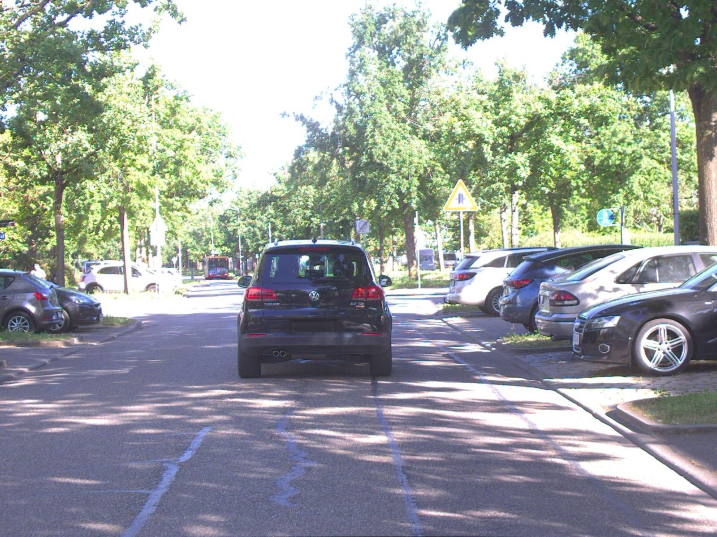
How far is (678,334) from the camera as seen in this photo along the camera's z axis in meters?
17.0

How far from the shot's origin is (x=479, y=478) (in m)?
10.2

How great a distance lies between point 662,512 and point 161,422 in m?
6.30

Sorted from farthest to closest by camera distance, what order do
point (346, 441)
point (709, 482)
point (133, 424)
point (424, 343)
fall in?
point (424, 343) → point (133, 424) → point (346, 441) → point (709, 482)

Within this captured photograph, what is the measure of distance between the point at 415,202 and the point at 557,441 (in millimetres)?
53699

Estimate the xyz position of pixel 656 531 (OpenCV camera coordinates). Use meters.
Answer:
(1.63, 1.43, 8.37)

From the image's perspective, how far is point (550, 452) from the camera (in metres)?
11.6

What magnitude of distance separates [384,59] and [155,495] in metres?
54.6

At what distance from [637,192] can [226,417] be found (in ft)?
140

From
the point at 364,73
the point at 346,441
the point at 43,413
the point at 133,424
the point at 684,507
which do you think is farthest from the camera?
the point at 364,73

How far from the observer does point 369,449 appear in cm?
1181

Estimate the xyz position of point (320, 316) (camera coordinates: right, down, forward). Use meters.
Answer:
(-0.42, 0.53, 17.16)

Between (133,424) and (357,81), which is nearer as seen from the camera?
(133,424)

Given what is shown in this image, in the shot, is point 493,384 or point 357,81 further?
point 357,81

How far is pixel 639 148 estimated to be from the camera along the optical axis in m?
54.9

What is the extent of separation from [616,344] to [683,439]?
17.1 feet

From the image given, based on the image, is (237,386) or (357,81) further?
(357,81)

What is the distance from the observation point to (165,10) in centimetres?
3067

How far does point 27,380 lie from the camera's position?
69.1ft

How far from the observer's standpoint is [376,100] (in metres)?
62.8

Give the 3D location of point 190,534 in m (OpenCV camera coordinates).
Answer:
(-0.91, 1.44, 8.36)

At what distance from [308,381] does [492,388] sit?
234 centimetres

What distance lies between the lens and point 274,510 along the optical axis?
9.24 metres
